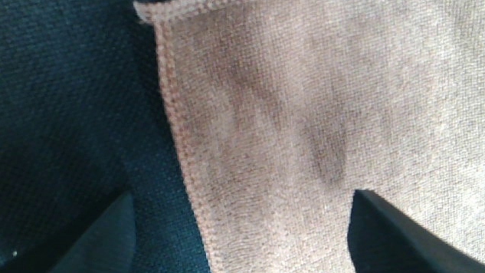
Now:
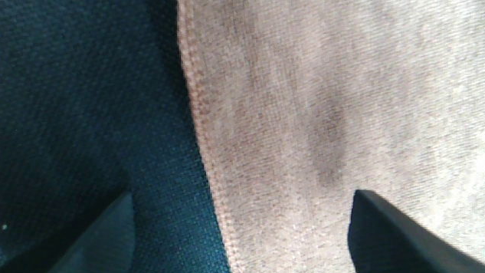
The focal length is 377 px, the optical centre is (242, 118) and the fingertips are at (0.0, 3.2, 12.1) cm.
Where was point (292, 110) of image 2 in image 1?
[277, 151]
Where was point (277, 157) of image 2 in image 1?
[264, 196]
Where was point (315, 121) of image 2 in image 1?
[300, 160]
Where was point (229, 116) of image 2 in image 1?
[216, 156]
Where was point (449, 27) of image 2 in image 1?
[426, 68]
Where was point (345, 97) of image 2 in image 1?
[327, 136]
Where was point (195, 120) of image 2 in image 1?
[181, 162]
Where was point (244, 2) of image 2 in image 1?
[225, 50]
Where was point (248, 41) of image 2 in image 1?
[232, 85]
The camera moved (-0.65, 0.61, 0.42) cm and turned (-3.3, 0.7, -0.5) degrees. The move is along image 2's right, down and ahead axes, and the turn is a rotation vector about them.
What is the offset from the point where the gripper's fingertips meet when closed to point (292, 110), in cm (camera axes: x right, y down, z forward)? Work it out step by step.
Match in image 1: (277, 151)
Lens distortion: small
With the camera's turn undone = (277, 151) rotated by (3.3, -0.7, 0.5) degrees = (272, 129)
Shift in x = 272 - 292 = -20 px
Pixels from centre = 272 - 242 = 30 px
Depth = (focal length × move right - pixels from centre × move ahead) / shift = (377 × (-0.65) - 30 × 0.42) / (-20) = (-245.05 - 12.6) / (-20) = -257.65 / (-20) = 12.9 cm
Right of the camera = (x - centre x) × depth / focal length = (292 - 242) × 12.9 / 377 = 1.7 cm
Down from the camera = (y - centre y) × depth / focal length = (110 - 118) × 12.9 / 377 = -0.3 cm
Offset = (right, down, depth) - fingertips = (1.7, -0.3, 12.9) - (0.0, 3.2, 12.1) = (1.7, -3.5, 0.8) cm
Between the fingers? no
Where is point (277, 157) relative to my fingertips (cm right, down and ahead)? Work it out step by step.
Match in image 1: (264, 196)
Lens distortion: small, but the point shifts too little to triangulate reliably
Depth by eye ≈ 12.9 cm
Right of the camera = (x - centre x) × depth / focal length = (277 - 242) × 12.9 / 377 = 1.2 cm
Down from the camera = (y - centre y) × depth / focal length = (157 - 118) × 12.9 / 377 = 1.3 cm
Offset = (right, down, depth) - fingertips = (1.2, 1.3, 12.9) - (0.0, 3.2, 12.1) = (1.2, -1.9, 0.8) cm
Between the fingers? maybe
